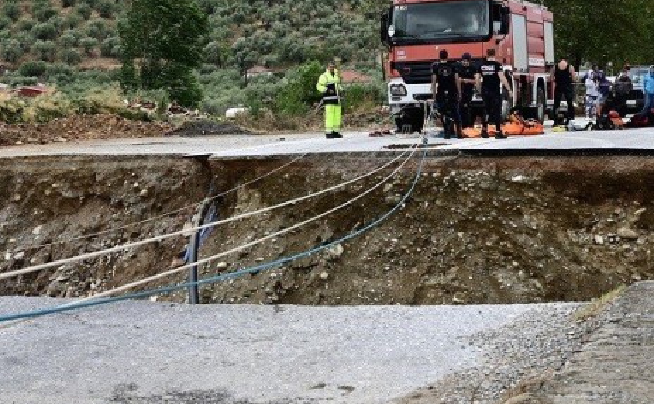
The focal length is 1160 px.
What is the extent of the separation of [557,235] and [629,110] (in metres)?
12.7

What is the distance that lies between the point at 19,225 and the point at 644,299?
10.5m

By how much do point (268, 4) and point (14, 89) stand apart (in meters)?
20.0

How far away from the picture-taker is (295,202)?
14.3m

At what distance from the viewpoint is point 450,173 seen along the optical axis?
15442 mm

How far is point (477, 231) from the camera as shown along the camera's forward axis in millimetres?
14801

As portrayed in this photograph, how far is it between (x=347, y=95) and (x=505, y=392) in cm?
2937

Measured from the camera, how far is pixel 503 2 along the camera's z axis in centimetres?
2260

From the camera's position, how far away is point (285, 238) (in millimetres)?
15153

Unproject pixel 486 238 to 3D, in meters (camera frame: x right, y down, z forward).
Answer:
(1.98, 0.45, 14.71)

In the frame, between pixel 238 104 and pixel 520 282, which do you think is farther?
pixel 238 104

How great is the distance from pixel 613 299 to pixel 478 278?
4474mm

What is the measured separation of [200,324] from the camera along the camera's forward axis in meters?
12.0

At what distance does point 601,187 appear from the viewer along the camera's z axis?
15.0m

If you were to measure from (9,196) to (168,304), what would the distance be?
5357mm

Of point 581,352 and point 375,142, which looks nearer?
point 581,352

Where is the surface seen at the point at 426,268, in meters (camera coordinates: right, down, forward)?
(1.22, 0.82, 14.53)

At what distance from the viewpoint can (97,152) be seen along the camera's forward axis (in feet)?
61.7

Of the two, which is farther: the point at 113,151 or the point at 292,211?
the point at 113,151

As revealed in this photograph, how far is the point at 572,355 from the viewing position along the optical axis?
25.4 feet

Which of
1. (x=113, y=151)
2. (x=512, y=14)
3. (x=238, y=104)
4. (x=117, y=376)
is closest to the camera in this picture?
(x=117, y=376)

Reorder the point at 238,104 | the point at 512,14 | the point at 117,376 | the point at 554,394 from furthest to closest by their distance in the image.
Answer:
the point at 238,104 > the point at 512,14 > the point at 117,376 > the point at 554,394

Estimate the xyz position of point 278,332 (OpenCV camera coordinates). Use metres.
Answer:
(-0.48, 1.28, 11.39)
